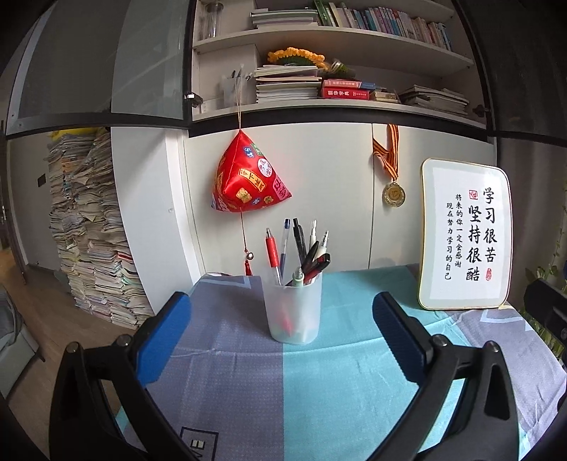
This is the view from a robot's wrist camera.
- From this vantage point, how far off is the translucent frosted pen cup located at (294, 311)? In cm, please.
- It's roughly 22.7 centimetres from the lens.
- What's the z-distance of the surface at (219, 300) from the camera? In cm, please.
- Roughly 34.1 centimetres.
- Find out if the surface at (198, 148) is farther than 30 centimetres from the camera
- Yep.
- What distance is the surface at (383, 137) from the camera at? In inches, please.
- I'd say 19.7 inches.
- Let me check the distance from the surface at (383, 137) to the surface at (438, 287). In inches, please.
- Just about 16.3 inches.
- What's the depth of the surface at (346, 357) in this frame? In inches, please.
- Roughly 8.7 inches.
